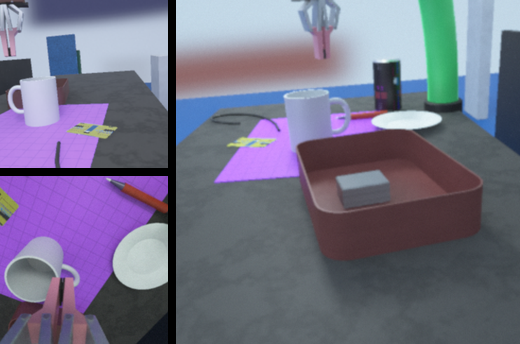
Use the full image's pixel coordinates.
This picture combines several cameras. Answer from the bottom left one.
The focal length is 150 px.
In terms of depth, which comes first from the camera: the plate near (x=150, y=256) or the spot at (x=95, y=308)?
The plate near (x=150, y=256) is closer to the camera.
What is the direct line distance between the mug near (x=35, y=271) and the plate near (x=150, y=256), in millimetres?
Estimated: 237 millimetres.
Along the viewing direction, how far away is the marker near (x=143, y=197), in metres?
Approximately 0.252 metres.
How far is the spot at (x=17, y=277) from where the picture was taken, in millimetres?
Somewhere near 237 millimetres.
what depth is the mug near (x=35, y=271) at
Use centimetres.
29.5 centimetres, roughly.
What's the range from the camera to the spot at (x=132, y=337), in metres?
Roughly 0.414 metres.
